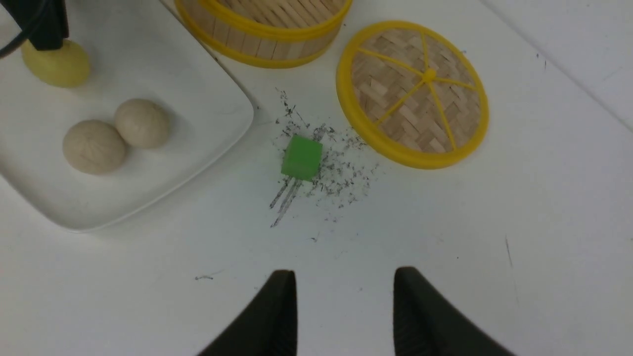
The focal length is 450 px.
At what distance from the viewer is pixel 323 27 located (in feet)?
1.750

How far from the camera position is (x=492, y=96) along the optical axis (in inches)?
26.63

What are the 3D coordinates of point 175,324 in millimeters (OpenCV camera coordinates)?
(-140, 128, 417)

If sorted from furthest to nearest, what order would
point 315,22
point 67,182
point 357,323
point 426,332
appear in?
point 315,22 → point 357,323 → point 67,182 → point 426,332

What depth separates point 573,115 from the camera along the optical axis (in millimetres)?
719

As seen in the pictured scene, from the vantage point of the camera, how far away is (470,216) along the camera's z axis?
576 mm

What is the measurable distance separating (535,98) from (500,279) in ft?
1.041

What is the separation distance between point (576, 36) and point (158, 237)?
680 mm

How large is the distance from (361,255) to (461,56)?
35.3 cm

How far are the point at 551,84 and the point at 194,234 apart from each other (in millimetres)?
609

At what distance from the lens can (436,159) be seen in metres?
0.573

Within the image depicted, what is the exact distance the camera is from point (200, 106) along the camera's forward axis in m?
0.506

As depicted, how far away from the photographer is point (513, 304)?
54.3 cm

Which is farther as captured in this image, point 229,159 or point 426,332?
point 229,159

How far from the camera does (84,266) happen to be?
411 millimetres

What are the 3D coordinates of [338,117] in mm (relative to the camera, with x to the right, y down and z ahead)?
(15, -87, 570)

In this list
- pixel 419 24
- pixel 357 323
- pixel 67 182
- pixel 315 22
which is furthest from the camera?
pixel 419 24

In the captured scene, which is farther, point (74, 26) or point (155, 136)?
point (74, 26)

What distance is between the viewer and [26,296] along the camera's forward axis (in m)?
0.388

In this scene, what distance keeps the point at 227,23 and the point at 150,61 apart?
0.318 feet

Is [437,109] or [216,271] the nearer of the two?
[216,271]

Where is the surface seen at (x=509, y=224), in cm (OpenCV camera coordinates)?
(24.0, 5.1, 59.0)

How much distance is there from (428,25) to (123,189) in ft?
1.653
